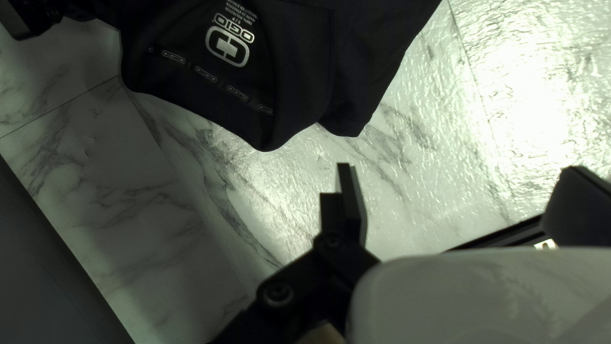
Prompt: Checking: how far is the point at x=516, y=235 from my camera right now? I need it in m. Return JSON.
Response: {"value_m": 0.356}

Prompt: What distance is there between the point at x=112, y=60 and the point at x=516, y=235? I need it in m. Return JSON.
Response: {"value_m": 0.440}

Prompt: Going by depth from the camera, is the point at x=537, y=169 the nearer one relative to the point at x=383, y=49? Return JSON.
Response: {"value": false}

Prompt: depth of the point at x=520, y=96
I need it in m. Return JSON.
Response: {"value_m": 0.322}

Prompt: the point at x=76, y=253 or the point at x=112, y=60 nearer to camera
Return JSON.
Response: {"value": "point at x=112, y=60"}

